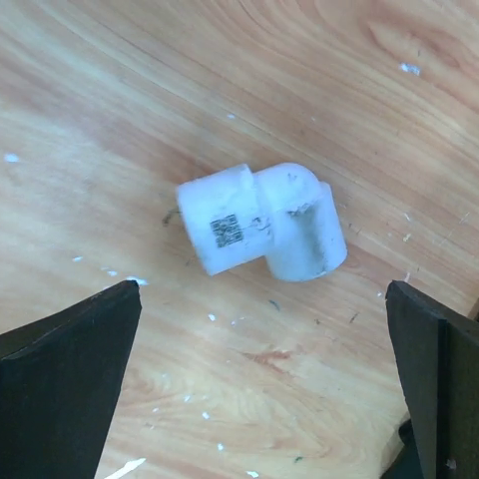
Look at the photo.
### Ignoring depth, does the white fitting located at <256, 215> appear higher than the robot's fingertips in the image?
Yes.

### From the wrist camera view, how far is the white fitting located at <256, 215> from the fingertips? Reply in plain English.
The white fitting located at <256, 215> is located 0.028 m from the end effector's fingertips.

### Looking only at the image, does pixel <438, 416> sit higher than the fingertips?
No.

